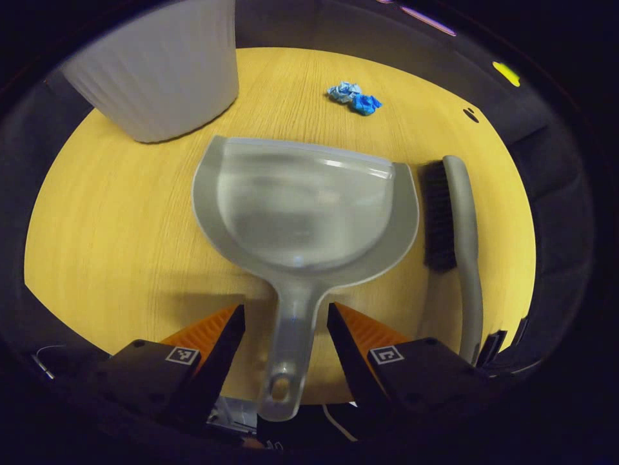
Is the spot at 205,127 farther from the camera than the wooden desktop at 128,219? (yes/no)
Yes.
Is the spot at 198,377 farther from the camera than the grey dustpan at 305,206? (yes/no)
No.
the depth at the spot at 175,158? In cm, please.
It's about 18.6 cm away.
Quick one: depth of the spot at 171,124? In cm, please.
About 15.6 cm from the camera.
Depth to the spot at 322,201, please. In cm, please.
Roughly 19.0 cm.
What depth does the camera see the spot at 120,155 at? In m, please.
Somewhere near 0.171 m.
